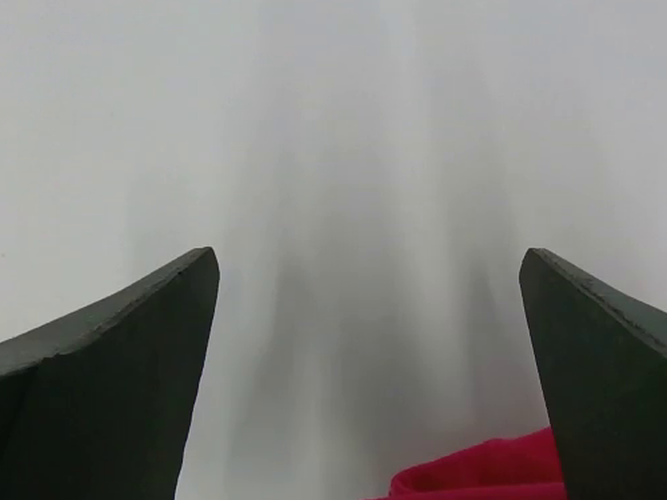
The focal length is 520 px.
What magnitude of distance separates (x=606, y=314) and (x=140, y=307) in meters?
0.09

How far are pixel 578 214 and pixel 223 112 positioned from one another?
16.6 centimetres

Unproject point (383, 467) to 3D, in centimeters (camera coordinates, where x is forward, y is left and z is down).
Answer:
(17.1, -1.7, 7.3)

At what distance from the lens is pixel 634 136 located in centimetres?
21.2

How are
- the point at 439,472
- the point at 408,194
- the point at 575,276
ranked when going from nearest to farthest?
the point at 575,276 → the point at 439,472 → the point at 408,194

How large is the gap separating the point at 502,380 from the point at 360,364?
51 millimetres

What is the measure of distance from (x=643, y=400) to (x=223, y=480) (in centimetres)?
14.5

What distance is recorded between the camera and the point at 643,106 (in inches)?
8.59

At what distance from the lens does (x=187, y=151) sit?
0.816ft

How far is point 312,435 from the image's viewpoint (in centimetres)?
18.1

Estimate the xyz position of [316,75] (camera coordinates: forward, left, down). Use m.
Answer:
(0.255, 0.008, -0.084)

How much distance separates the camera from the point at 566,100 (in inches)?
8.87

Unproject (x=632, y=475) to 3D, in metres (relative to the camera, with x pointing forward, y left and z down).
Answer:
(0.082, -0.050, 0.038)

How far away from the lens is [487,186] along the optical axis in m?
0.21

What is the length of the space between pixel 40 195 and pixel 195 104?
0.273 ft

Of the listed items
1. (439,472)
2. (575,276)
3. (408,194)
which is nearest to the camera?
(575,276)

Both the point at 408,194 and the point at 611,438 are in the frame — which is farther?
the point at 408,194

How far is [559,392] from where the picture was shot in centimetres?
11.3

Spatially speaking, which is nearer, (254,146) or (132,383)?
(132,383)

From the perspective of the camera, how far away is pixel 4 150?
0.26m

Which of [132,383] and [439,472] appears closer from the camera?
[132,383]

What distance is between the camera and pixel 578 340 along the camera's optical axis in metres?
0.10

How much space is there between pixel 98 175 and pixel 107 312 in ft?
0.55
